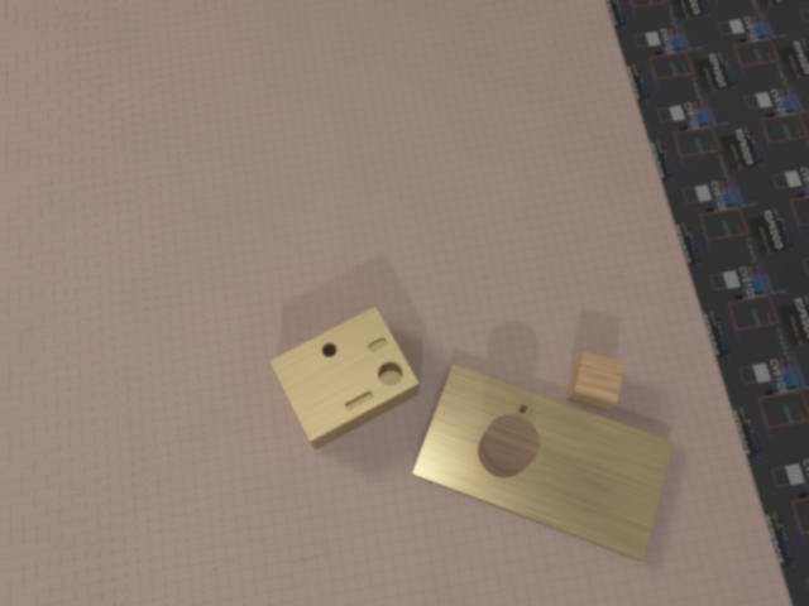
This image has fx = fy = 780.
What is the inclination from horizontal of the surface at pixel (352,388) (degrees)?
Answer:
0°
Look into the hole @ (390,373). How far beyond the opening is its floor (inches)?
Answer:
1.1 inches
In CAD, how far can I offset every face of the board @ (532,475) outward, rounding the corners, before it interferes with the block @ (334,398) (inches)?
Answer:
0.6 inches
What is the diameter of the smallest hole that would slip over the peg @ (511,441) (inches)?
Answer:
1.5 inches
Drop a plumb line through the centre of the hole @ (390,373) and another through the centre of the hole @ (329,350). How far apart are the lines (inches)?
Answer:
1.9 inches
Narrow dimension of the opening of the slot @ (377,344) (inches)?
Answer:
0.3 inches
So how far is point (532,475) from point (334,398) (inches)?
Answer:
6.1 inches
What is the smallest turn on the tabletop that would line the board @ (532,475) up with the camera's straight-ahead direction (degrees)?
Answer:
69°
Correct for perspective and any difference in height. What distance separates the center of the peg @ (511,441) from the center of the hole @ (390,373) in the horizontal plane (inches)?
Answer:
3.8 inches
